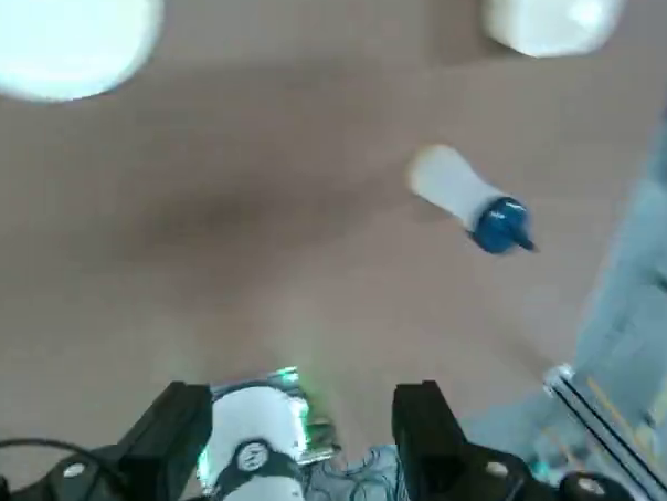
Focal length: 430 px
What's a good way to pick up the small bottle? Grip its body gently, without squeezing hard.
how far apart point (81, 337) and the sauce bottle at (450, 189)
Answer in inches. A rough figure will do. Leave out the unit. 19
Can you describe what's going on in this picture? A gripper with two dark fingers points toward a brownish surface where a small bottle lies on its side. Two white objects are partly visible along the top edge, and green light glows on some hardware at the bottom. The right side shows a pale bluish area with some blurry items.
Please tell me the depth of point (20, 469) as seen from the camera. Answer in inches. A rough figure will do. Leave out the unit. 24
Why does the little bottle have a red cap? Its cap is actually blue.
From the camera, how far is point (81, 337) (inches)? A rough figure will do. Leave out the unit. 21
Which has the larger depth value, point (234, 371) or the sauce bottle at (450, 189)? point (234, 371)
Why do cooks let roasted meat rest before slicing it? Resting helps the meat hold on to its juices when it is cut.
